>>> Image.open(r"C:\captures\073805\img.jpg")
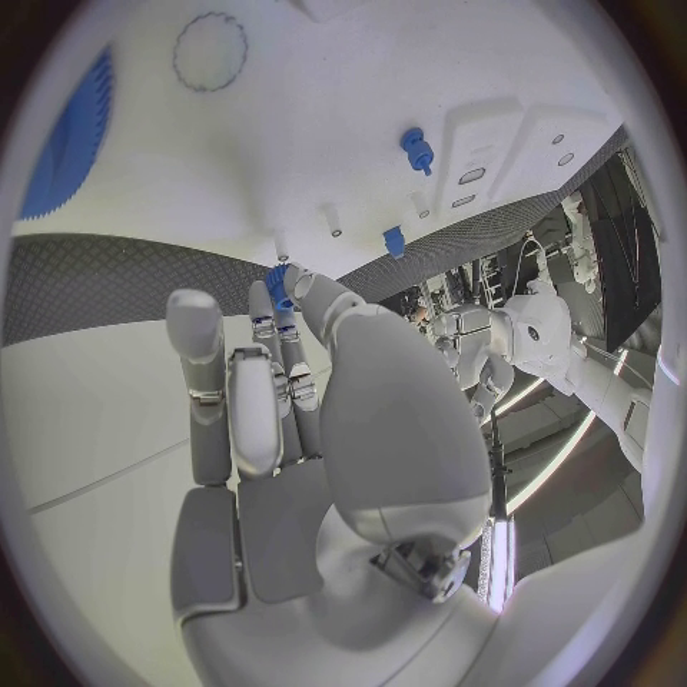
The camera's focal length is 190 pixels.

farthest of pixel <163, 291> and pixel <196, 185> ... pixel <163, 291>
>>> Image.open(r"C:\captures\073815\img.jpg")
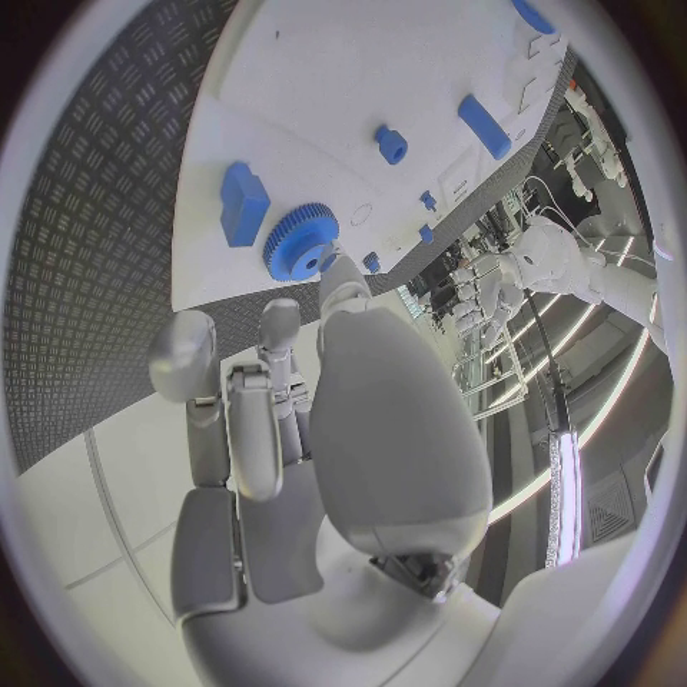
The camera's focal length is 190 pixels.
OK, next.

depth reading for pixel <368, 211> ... 0.159 metres
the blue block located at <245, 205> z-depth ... 0.059 metres
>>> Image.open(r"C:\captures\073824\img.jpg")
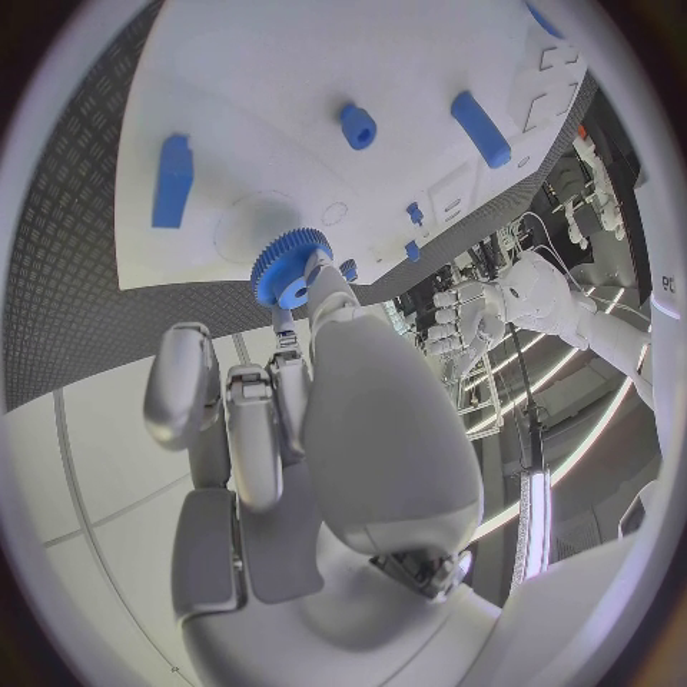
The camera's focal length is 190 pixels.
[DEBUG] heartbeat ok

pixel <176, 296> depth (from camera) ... 0.130 metres
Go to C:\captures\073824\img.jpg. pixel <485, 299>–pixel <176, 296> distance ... 0.386 metres
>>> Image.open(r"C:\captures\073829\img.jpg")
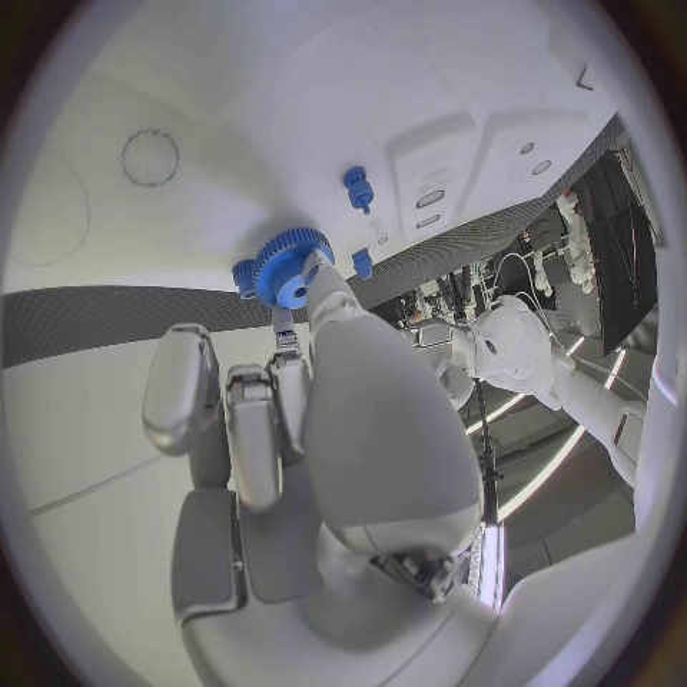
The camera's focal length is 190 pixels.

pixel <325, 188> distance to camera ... 0.099 metres
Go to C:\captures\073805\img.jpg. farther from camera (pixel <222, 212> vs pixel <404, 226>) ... pixel <404, 226>
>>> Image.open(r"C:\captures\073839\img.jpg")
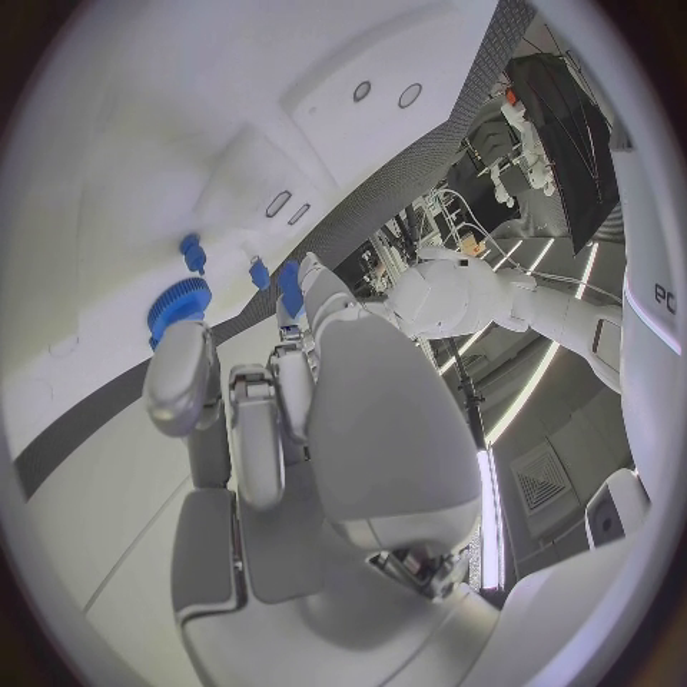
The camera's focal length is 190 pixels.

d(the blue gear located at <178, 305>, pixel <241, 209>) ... 0.077 metres
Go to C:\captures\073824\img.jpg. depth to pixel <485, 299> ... 0.247 metres
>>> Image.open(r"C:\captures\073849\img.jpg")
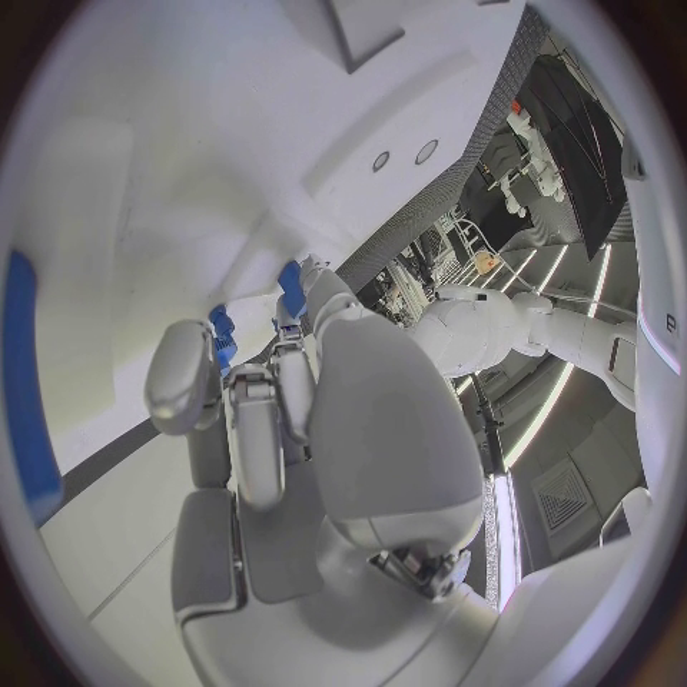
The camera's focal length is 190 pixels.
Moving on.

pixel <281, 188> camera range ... 0.072 metres
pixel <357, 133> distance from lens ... 0.068 metres
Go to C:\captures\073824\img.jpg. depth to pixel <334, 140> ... 0.082 metres
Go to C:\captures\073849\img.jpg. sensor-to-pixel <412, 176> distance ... 0.137 metres
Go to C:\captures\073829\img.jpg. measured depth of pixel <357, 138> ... 0.071 metres
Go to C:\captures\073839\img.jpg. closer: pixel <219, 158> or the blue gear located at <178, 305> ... pixel <219, 158>
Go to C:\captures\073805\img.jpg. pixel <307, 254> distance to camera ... 0.178 metres
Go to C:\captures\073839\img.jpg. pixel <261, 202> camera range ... 0.122 metres
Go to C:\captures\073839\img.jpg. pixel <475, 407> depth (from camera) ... 0.591 metres
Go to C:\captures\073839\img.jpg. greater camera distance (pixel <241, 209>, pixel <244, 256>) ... pixel <244, 256>
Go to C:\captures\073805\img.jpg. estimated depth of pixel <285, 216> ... 0.118 metres
